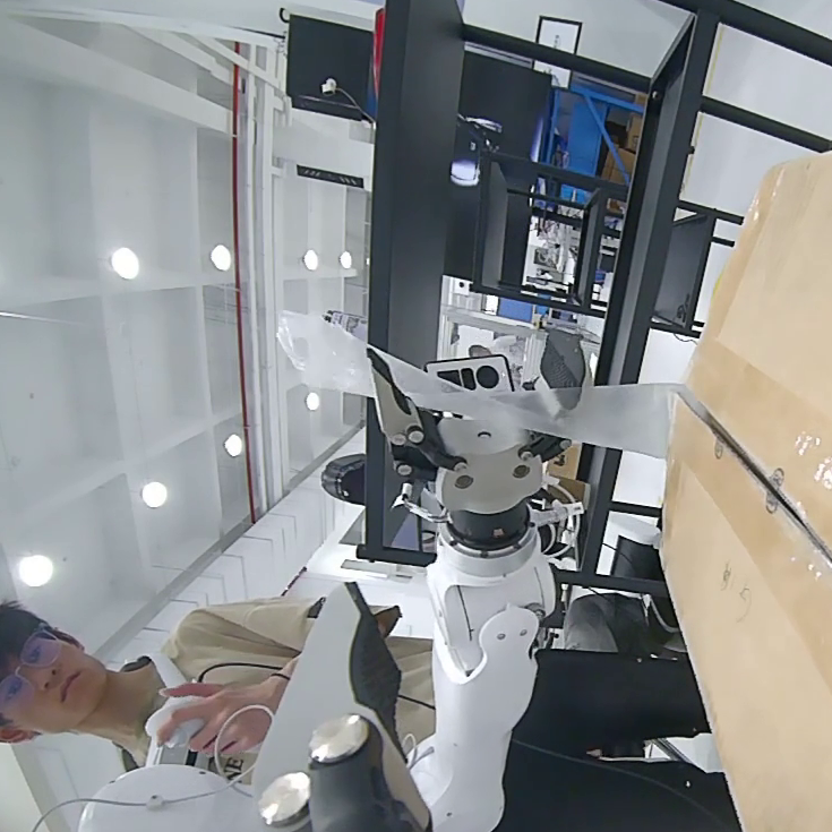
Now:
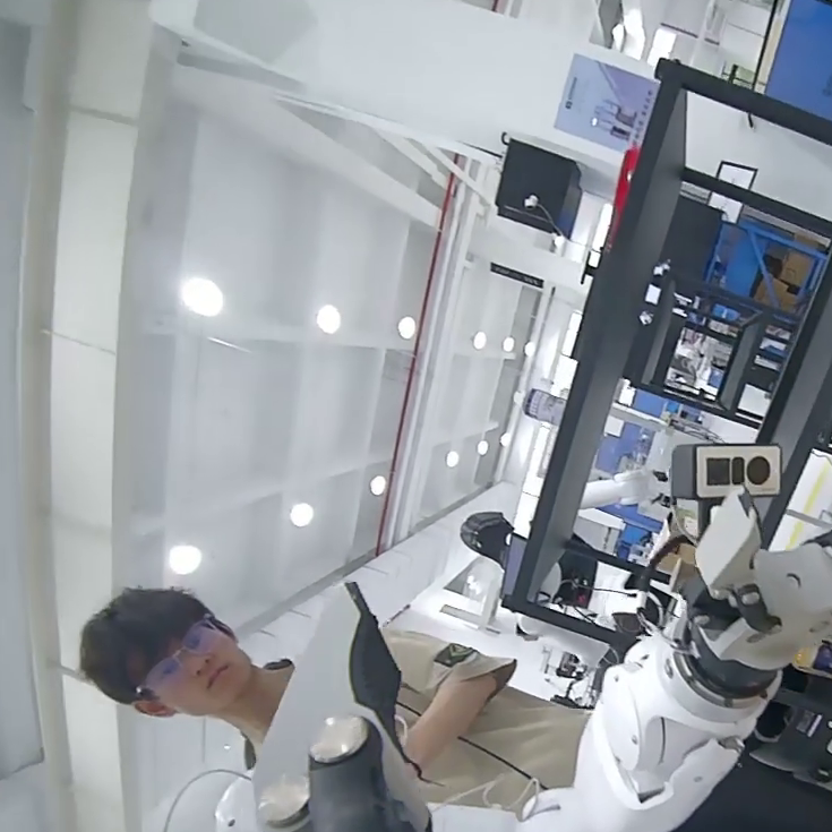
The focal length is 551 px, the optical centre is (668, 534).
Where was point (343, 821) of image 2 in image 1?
on the gripper
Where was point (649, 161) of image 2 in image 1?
[399, 18]
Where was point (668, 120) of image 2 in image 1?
out of view
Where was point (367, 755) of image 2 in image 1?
on the gripper
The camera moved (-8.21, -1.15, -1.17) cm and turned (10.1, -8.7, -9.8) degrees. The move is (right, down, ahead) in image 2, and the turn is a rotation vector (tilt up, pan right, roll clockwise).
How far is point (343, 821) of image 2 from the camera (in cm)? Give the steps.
Match in image 1: it moves with the camera, so can't triangulate
Depth by eye ≈ 6.6 cm
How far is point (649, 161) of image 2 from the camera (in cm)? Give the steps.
Match in image 1: (399, 18)
Lens distortion: too large to triangulate
Depth by eye ≈ 68.5 cm
